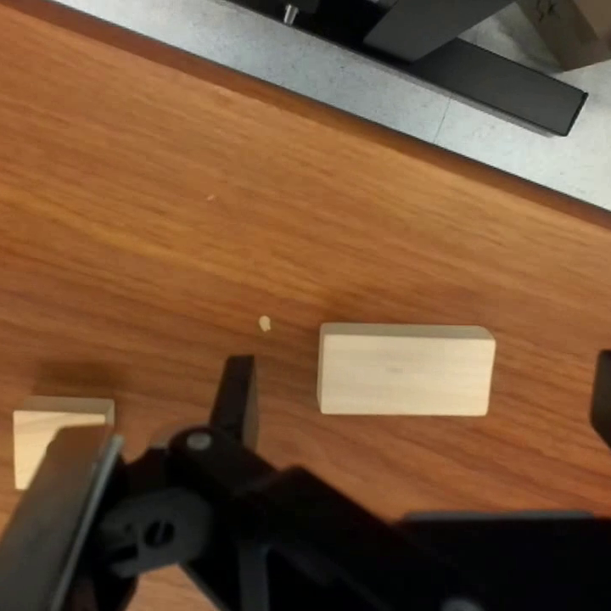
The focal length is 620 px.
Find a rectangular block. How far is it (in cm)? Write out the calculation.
Pixel: (405, 375)
Endpoints: (317, 368), (492, 372)
Span in the image = √((492 - 317)² + (372 - 368)²) = 175 px
Actual span ≈ 5.7 cm
Depth = focal length · actual span / span in the image = 620 · 5.7 / 175 = 20.2 cm
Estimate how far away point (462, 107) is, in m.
0.952
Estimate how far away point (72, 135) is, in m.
0.203
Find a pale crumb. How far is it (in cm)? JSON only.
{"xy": [266, 324], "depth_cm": 22.1}
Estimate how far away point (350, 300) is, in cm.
22.2
